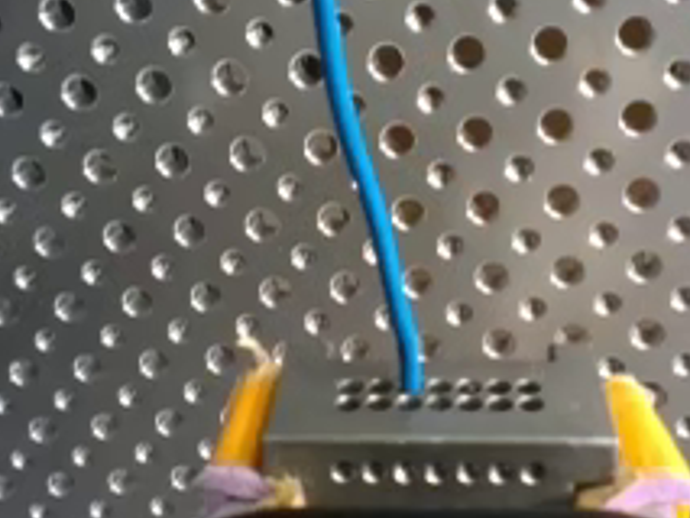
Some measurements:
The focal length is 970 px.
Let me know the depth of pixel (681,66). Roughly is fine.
About 23 cm.
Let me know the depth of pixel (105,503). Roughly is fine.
About 32 cm.
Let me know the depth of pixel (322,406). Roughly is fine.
About 14 cm.
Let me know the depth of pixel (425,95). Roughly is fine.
About 25 cm.
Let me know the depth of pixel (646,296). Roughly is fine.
About 25 cm.
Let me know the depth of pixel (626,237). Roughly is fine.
About 25 cm.
